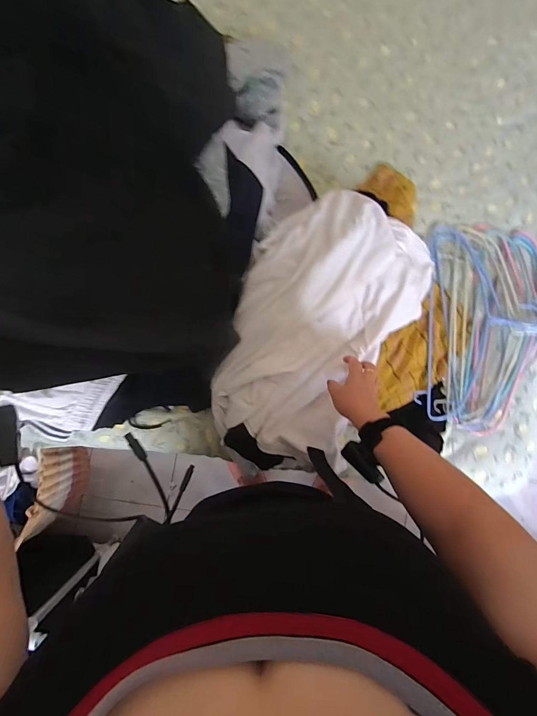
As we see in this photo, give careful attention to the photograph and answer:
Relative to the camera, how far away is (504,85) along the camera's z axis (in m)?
0.83

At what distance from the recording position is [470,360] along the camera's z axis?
2.370 feet

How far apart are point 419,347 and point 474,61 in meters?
0.76

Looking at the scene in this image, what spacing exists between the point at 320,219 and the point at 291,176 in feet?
0.55

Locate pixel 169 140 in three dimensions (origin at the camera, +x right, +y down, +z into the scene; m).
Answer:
(-0.128, -0.281, 0.463)

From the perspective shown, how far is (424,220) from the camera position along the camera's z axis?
785 mm

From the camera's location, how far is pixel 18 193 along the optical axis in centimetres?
38.8

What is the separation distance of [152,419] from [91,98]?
513mm

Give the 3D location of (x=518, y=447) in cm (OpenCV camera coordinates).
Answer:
(55.7, 20.2, 70.9)

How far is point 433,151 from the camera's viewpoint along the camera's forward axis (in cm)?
80.6

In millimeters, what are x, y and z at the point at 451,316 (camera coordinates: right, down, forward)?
(412, -88, 740)

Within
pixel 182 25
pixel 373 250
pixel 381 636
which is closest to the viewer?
pixel 381 636

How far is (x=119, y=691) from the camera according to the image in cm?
14.9

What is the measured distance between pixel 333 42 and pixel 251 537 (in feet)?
3.45

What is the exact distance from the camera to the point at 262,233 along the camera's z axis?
0.70m

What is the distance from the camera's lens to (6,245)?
393 millimetres

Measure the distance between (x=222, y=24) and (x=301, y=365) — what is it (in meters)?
0.82

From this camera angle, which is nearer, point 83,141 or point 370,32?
point 83,141

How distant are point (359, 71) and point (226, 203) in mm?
551

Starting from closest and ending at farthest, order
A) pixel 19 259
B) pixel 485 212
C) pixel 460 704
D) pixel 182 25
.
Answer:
pixel 460 704
pixel 19 259
pixel 182 25
pixel 485 212

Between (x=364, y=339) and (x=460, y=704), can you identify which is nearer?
(x=460, y=704)

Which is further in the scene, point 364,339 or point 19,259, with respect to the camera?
point 364,339

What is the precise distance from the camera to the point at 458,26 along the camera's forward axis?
34.34 inches
